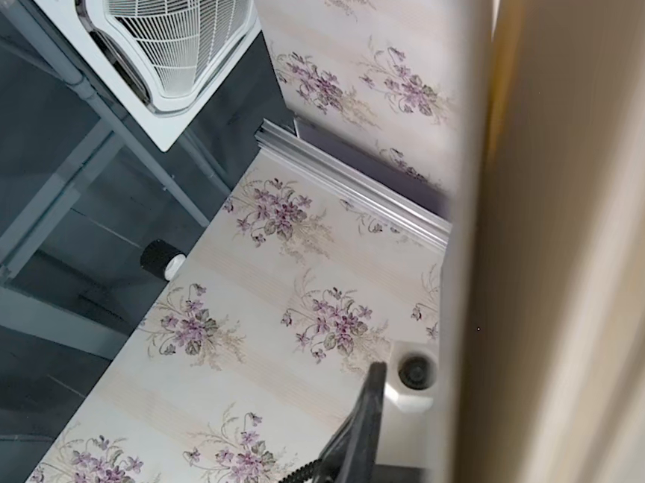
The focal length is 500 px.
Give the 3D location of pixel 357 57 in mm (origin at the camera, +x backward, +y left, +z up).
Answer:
(-713, -55, 233)

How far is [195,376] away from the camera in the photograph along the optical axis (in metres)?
0.837

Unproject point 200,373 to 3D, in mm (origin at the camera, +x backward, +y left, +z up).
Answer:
(-837, 176, -193)

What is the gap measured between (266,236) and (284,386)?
0.236m

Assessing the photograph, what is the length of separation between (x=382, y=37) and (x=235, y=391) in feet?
1.732

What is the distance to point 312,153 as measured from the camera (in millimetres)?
899

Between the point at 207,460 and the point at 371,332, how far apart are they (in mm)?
297

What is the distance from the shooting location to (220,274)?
2.908ft

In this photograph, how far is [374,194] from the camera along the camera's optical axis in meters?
0.861

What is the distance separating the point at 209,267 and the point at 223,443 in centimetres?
26.2

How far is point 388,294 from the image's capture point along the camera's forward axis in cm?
83.4

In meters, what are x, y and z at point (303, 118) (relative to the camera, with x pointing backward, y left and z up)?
(-0.958, 0.022, 0.204)

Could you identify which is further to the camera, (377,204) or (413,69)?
(377,204)

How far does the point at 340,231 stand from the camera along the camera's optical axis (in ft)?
2.885

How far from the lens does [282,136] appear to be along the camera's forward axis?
36.06 inches

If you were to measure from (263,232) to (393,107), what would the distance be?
300mm

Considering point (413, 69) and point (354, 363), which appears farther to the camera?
point (354, 363)

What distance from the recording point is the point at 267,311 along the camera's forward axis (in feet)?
2.807

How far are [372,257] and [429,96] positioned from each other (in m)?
0.278

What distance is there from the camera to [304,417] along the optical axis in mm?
793
